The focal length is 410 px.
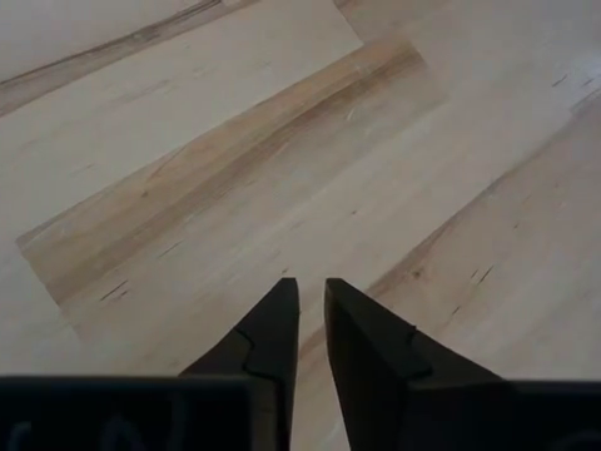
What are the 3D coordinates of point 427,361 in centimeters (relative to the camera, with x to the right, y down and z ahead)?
(2.0, 2.1, 6.4)

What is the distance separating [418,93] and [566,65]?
0.110 metres

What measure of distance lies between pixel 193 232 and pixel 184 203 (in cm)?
1.2

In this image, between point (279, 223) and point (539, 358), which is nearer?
point (279, 223)

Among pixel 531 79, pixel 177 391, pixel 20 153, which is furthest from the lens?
pixel 531 79

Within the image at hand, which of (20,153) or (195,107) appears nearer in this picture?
(20,153)

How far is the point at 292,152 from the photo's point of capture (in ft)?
0.590

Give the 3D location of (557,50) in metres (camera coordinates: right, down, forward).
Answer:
(0.154, -0.105, 0.252)

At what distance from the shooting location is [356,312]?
83 mm

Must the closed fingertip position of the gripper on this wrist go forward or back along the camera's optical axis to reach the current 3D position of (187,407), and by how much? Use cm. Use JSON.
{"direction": "back", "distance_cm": 7.5}

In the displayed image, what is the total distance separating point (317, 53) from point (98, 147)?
110 millimetres

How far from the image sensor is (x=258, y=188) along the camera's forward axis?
0.171 metres

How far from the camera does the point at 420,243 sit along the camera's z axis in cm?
19.1

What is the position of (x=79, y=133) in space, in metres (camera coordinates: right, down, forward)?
(-0.086, -0.036, 0.152)

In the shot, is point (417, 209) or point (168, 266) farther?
point (417, 209)

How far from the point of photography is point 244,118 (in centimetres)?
17.6

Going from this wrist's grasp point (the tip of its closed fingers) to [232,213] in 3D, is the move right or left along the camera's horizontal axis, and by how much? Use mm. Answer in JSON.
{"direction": "left", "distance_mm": 31}

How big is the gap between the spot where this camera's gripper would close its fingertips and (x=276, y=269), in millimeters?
58

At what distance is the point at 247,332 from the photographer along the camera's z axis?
0.073m

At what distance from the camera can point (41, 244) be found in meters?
0.139

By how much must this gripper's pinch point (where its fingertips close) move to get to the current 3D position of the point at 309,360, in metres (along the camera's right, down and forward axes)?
(0.001, 0.034, 0.054)

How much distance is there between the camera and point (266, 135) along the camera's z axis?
0.583 ft

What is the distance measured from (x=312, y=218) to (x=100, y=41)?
115 mm

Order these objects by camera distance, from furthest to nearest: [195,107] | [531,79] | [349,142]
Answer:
[531,79]
[349,142]
[195,107]

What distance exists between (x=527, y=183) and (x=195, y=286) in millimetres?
178

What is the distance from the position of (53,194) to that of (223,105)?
7.7 centimetres

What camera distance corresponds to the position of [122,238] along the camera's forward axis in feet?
0.489
